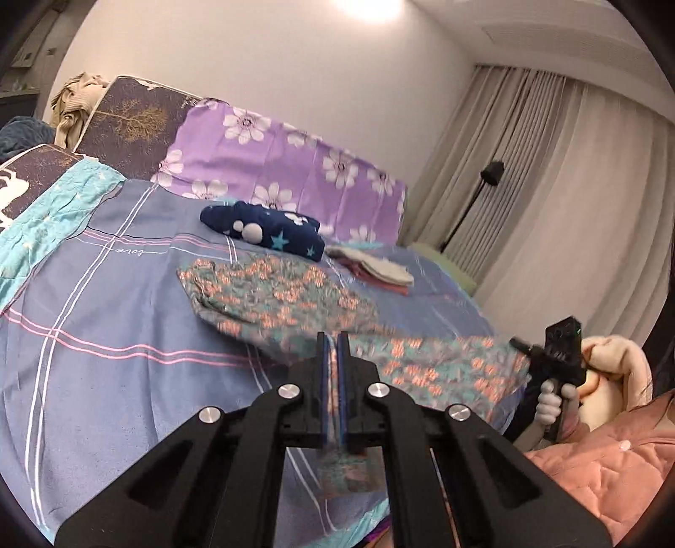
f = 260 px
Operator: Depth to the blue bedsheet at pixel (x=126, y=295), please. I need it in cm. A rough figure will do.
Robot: approx. 30 cm
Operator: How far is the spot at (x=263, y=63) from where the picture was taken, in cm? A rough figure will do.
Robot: approx. 102 cm
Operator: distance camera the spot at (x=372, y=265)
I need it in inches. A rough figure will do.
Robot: approx. 29 in
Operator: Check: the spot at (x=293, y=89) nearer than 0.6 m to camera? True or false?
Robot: false
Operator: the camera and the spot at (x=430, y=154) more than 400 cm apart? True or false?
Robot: false
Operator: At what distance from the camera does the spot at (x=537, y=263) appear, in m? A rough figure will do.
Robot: approx. 1.09 m
